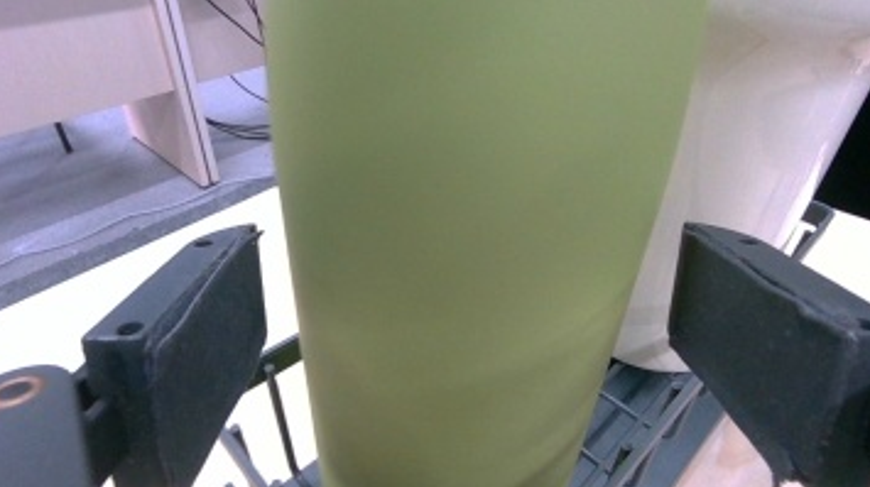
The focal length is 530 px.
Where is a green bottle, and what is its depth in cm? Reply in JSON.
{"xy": [471, 165], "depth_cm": 6.7}
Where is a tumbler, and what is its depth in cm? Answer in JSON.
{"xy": [790, 77], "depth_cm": 14.3}
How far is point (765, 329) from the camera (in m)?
0.076
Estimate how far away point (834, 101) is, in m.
0.148
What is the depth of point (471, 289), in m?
0.065
